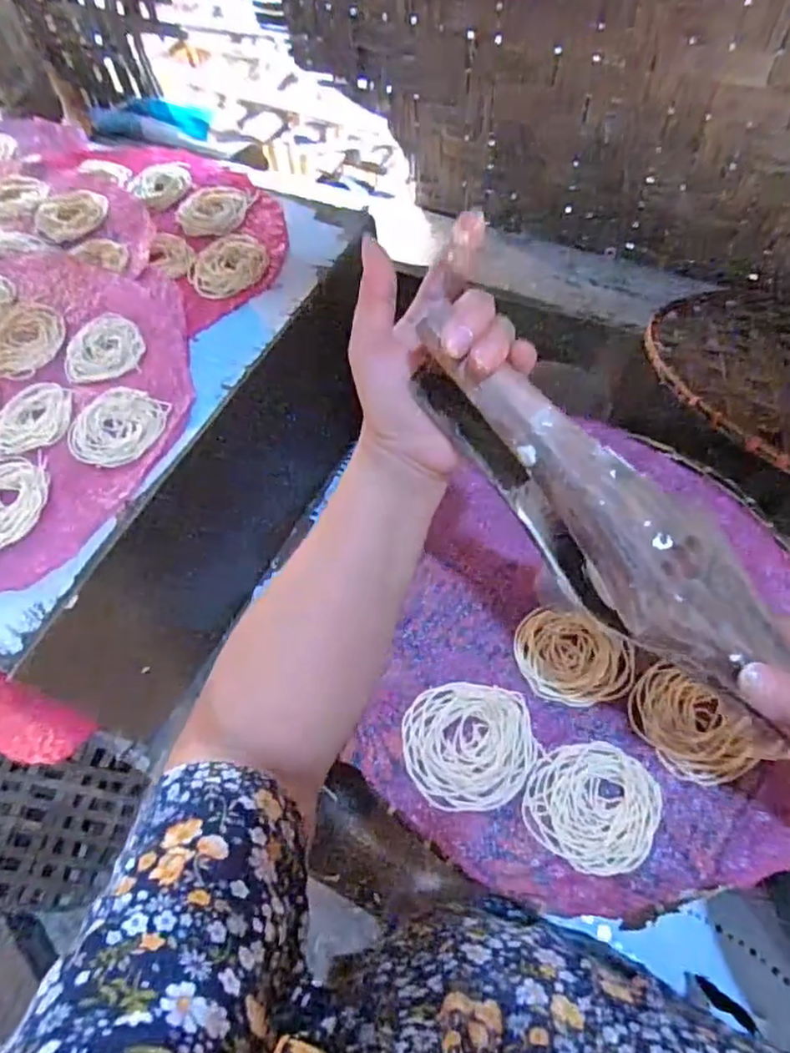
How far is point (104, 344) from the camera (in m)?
0.551
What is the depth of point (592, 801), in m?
0.379
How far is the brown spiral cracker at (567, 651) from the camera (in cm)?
42.7
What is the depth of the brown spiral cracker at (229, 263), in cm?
61.0
